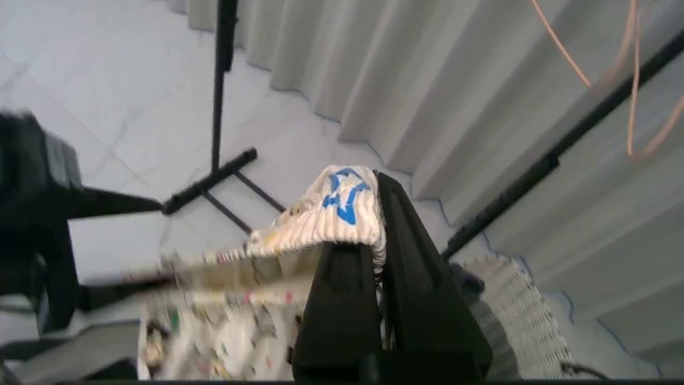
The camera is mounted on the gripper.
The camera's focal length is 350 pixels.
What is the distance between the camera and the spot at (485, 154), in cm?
It's roughly 122 cm from the lens.
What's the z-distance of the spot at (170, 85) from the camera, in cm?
Close to 140 cm.
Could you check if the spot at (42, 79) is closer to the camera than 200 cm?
yes
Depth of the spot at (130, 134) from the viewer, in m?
The depth is 1.20 m.
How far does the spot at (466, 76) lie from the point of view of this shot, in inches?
That's 45 in.
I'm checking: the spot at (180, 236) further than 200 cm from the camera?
no
